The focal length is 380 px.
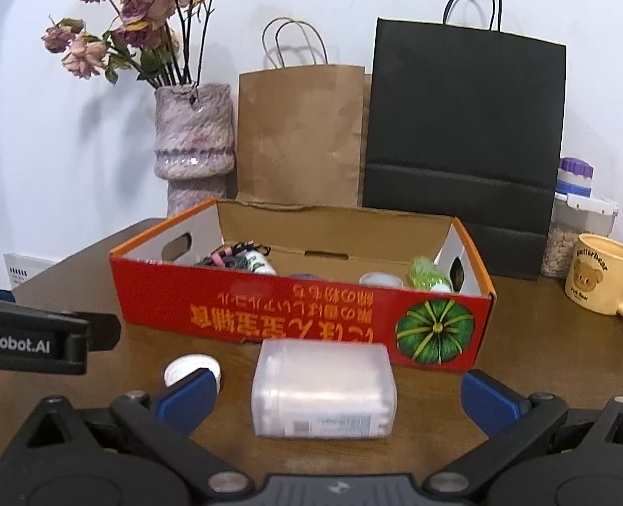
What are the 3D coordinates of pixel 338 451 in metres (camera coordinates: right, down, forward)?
(0.015, 0.120, 0.205)

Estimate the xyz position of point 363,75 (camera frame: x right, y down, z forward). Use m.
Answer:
(0.071, -0.260, 0.501)

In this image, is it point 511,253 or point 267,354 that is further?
point 511,253

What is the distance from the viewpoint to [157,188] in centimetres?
71.8

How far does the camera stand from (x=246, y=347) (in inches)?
12.09

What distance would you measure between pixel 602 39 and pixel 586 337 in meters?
0.489

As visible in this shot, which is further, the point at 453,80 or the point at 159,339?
the point at 453,80

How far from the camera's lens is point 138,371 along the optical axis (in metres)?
0.271

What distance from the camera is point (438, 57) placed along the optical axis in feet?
1.349

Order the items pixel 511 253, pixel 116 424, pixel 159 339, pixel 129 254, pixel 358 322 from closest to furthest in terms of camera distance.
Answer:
pixel 116 424, pixel 358 322, pixel 159 339, pixel 129 254, pixel 511 253

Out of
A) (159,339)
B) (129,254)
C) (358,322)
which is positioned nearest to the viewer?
(358,322)

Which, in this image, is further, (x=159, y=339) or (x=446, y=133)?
(x=446, y=133)

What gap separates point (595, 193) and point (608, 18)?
0.317 m

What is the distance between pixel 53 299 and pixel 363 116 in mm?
484

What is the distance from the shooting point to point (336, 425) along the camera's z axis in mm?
192

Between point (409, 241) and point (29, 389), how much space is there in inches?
17.89

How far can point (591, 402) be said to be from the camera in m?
0.223

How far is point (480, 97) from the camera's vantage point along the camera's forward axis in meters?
0.409

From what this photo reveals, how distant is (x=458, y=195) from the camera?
45.5 cm

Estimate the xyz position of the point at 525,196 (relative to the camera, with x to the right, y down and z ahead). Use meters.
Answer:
(0.273, -0.078, 0.425)

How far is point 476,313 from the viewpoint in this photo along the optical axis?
0.251 metres

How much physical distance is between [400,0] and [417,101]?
214 millimetres

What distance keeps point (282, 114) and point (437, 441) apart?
0.484 m
